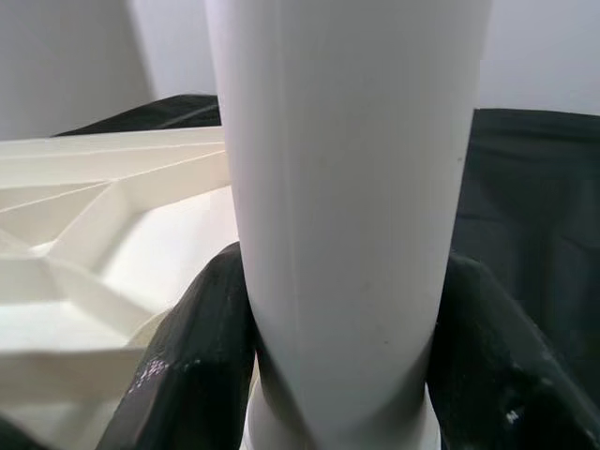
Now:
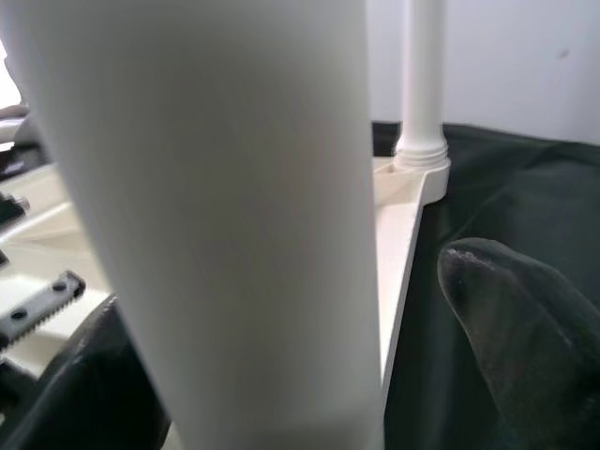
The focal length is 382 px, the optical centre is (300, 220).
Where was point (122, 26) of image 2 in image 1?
out of view
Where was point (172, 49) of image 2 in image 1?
out of view
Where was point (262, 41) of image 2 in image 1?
out of view
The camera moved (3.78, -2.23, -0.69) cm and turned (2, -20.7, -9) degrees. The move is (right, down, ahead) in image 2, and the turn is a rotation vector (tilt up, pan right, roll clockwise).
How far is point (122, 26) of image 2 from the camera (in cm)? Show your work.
Same point in image 1: out of view, so can't triangulate
Depth ≈ 3.6 cm
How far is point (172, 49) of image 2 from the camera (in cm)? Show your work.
Same point in image 1: out of view, so can't triangulate
Depth ≈ 3.8 cm
